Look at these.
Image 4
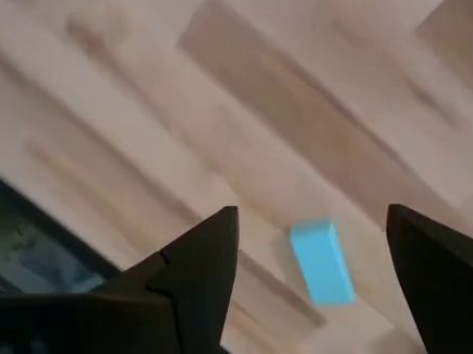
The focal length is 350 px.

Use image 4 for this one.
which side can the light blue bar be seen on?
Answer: right
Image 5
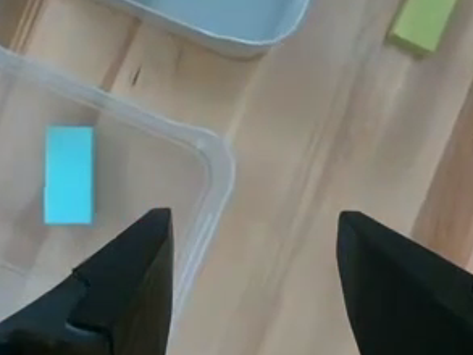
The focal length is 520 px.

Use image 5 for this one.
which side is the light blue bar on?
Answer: left
